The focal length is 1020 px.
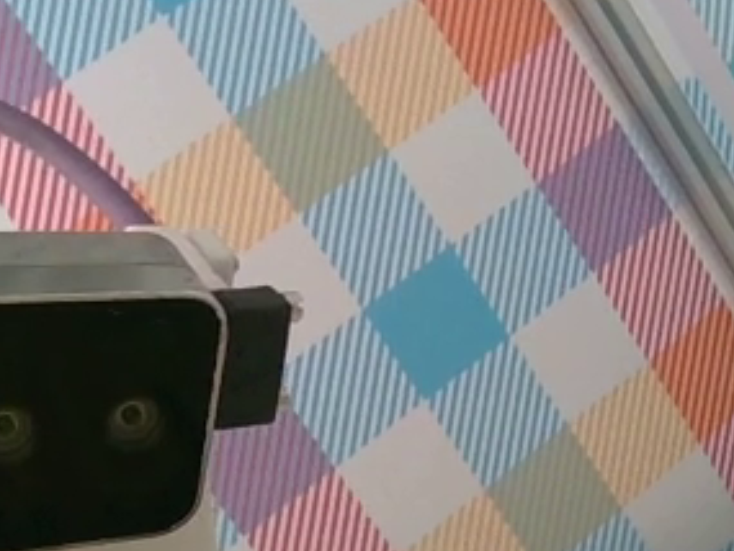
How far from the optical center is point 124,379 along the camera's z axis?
0.143m

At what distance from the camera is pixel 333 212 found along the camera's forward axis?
777 millimetres

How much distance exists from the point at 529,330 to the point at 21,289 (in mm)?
707

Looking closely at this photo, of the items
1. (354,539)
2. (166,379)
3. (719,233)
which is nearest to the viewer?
(166,379)

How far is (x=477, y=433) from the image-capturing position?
2.631 feet

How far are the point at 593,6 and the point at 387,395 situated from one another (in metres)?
0.342

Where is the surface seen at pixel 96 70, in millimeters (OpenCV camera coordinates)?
(-196, -147, 734)

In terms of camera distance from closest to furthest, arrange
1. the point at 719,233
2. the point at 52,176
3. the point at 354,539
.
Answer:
the point at 52,176
the point at 354,539
the point at 719,233

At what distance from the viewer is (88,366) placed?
0.458 feet

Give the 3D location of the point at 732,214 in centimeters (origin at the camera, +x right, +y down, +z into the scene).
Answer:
(29.4, -4.7, 84.0)

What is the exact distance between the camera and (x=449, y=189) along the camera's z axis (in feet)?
2.634

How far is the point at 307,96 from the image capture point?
0.775 m

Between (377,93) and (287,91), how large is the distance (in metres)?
0.070

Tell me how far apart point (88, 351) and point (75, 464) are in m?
0.020

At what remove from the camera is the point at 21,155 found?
718 mm

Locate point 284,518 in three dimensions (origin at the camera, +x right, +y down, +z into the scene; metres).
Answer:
(-0.063, 0.186, 0.757)

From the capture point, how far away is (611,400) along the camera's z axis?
2.740ft

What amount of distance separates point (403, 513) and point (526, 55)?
374mm

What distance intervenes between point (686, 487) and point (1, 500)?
2.598ft

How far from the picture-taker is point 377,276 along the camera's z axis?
0.785 m

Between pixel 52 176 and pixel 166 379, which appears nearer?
pixel 166 379

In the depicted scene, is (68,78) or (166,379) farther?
(68,78)
